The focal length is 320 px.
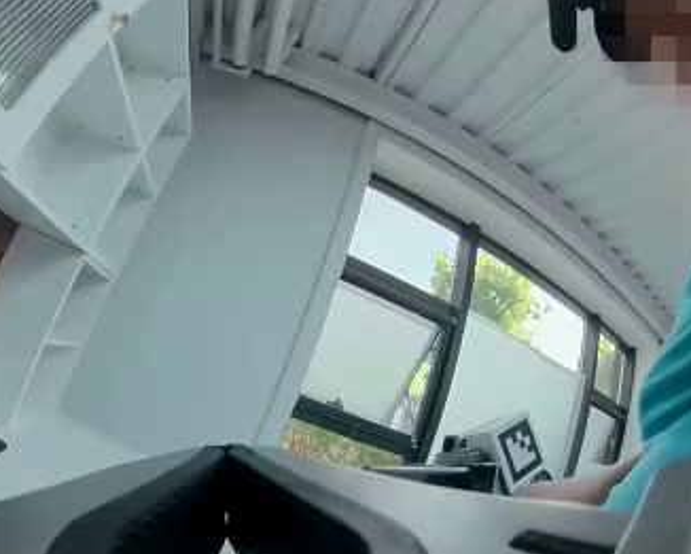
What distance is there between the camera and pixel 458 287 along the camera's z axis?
7.499 feet

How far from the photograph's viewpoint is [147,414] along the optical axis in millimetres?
1054

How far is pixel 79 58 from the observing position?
0.328 metres

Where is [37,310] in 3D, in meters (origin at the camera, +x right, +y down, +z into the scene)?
(-0.728, 0.076, 0.530)

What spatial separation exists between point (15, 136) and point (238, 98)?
1573mm

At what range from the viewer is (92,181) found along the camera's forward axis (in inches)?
25.26

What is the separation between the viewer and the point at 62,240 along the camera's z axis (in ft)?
1.889

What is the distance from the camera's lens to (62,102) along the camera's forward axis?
546 mm

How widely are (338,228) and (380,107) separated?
79.4 centimetres

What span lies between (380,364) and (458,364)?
1.993 ft

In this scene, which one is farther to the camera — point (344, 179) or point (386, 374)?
point (386, 374)

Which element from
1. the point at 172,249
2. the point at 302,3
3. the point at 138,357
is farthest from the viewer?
the point at 302,3

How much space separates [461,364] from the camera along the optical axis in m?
2.246

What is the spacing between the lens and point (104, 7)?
13.02 inches

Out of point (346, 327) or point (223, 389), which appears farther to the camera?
point (346, 327)

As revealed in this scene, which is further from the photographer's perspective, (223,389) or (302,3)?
(302,3)

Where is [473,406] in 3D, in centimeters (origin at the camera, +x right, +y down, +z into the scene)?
(93.0, 86.8, 223.6)

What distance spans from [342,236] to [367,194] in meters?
0.649

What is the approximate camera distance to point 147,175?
0.837 meters

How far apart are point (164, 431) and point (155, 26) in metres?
1.441

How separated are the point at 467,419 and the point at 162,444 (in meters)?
1.967

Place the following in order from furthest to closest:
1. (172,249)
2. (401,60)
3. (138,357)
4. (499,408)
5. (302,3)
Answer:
(499,408)
(401,60)
(302,3)
(172,249)
(138,357)

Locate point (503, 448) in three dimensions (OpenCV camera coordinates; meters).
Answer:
(0.170, 0.167, 0.313)
